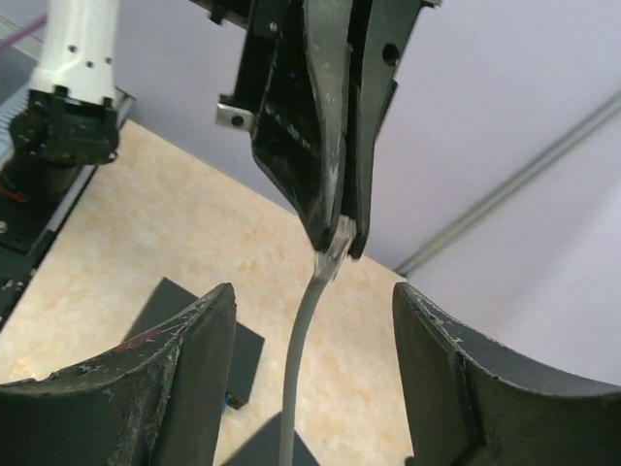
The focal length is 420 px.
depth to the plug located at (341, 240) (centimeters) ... 15
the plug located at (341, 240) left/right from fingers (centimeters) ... 1 to the right
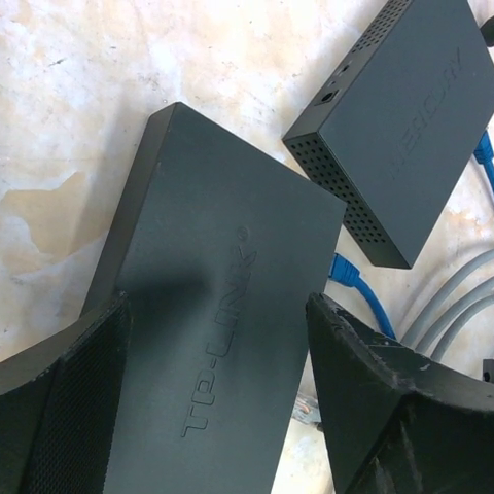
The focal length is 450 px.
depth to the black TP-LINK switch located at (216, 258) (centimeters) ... 17
